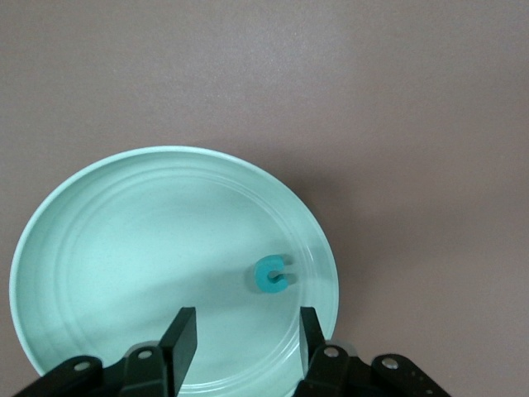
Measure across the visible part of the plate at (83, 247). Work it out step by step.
Actual span ≈ 19.3 cm
Edge pixels: (17, 244), (338, 296)
Span in the image = sqrt((338 - 17)^2 + (296 - 244)^2) = 325 px
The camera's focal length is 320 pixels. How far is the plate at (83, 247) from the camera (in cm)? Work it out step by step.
Depth = focal length * actual span / span in the image = 320 * 19.3 / 325 = 19.0 cm
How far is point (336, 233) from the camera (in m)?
0.22
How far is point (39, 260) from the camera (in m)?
0.19
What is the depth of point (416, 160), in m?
0.22
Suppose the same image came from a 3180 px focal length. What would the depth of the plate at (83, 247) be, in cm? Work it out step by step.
Depth = focal length * actual span / span in the image = 3180 * 19.3 / 325 = 188.8 cm
